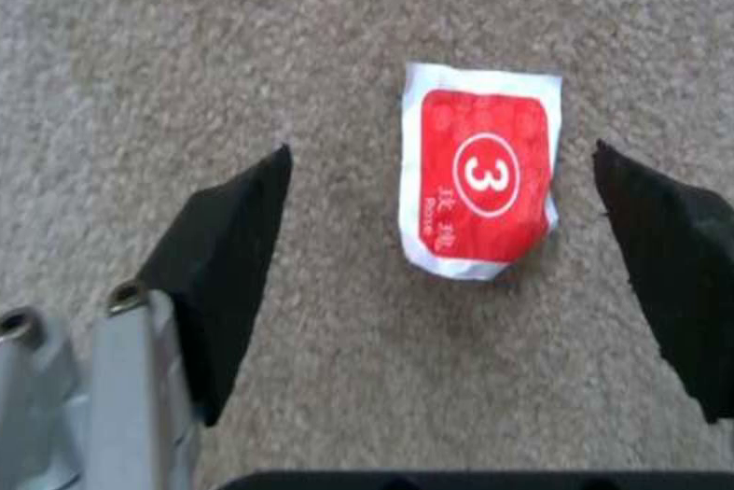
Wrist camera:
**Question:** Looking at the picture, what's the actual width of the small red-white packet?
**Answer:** 4.4 centimeters

